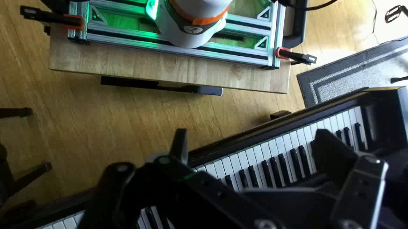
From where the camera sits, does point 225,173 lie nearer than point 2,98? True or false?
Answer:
True.
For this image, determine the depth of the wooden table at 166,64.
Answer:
0.591m.
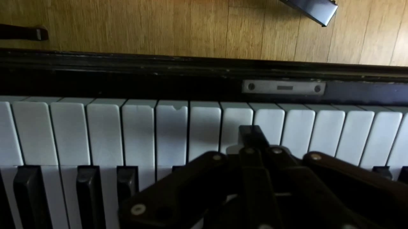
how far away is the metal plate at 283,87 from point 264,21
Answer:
0.773m.
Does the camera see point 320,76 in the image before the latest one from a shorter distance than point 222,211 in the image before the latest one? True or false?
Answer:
False.
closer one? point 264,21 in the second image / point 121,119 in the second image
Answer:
Point 121,119 in the second image.
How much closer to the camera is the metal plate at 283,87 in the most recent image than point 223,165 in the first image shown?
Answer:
0.438m.
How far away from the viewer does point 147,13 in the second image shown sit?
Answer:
0.827m.
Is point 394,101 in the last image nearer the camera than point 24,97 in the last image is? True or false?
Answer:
False.
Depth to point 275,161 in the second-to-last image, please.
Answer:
0.657m.
